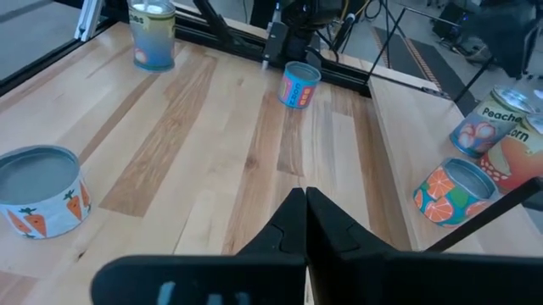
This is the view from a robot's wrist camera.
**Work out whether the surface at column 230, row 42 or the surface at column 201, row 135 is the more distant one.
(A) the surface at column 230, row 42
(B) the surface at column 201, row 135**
A

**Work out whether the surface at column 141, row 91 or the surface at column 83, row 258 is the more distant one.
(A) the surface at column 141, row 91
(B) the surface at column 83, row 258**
A

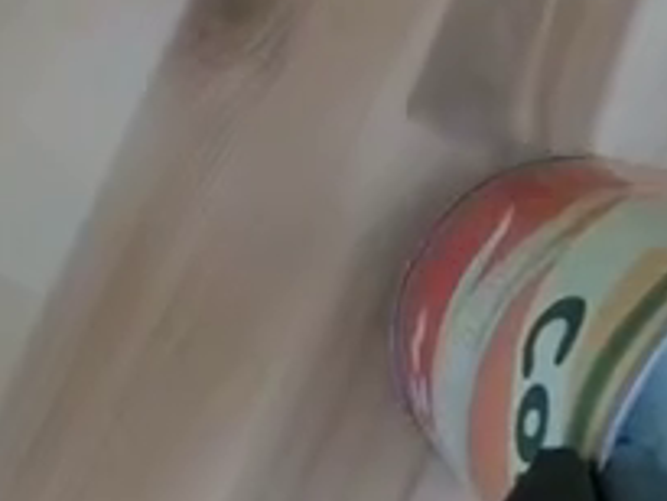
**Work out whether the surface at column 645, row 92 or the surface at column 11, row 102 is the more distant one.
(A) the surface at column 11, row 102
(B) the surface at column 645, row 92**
B

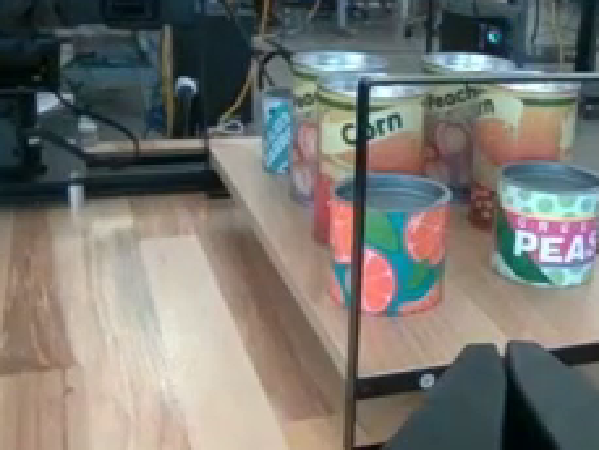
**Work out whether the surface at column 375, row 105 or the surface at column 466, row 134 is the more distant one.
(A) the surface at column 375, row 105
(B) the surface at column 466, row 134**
B

